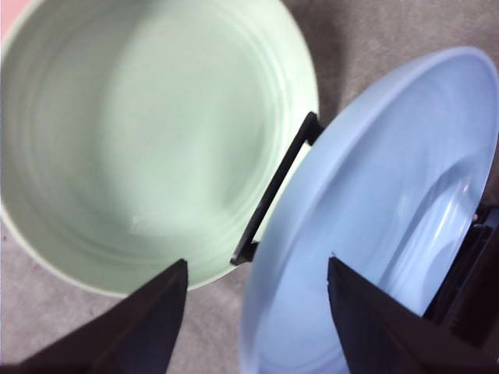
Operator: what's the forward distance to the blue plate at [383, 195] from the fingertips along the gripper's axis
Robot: 0.076 m
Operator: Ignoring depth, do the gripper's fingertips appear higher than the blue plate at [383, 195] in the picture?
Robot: no
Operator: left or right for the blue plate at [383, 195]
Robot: right
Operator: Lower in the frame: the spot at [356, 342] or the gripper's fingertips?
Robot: the spot at [356, 342]
